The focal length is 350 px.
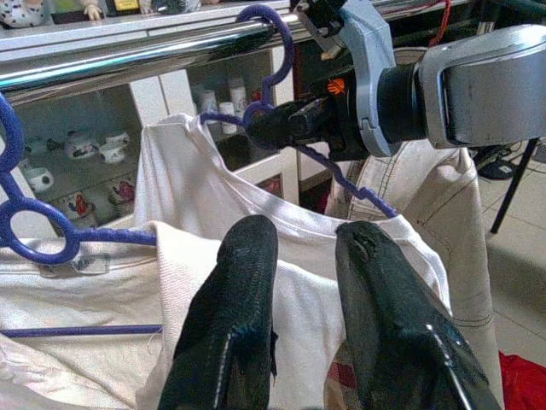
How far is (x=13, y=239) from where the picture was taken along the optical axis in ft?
0.628

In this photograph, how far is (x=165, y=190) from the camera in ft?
1.294

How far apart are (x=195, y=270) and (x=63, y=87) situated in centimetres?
11.0

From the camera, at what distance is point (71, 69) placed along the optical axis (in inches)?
6.45

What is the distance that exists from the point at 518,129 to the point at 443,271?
15.1 cm

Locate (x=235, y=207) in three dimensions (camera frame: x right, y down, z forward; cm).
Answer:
(-4.2, 0.2, 34.7)

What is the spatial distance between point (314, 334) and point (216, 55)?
181 mm

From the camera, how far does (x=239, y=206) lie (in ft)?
1.120

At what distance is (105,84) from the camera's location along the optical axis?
0.179m

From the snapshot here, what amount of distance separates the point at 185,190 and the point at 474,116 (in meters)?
0.289

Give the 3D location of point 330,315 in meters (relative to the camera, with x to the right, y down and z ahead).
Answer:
(0.032, 0.066, 0.208)

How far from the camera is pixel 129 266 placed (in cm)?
21.0

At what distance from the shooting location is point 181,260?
18.2 centimetres

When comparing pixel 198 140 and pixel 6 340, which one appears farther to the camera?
pixel 198 140

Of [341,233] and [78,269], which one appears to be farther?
[78,269]

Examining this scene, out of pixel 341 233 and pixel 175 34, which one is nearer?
pixel 341 233

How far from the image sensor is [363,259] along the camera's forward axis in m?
0.076

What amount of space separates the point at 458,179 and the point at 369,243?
1.195 ft

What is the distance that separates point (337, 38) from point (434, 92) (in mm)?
65

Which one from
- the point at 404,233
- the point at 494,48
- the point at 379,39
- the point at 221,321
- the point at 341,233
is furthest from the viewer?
the point at 404,233

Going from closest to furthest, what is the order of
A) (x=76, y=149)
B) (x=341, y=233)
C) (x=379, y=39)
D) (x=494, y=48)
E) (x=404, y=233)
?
(x=341, y=233), (x=494, y=48), (x=379, y=39), (x=404, y=233), (x=76, y=149)

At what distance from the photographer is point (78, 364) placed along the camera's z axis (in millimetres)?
243

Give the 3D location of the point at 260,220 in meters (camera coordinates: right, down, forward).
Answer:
(-0.004, 0.004, 0.095)
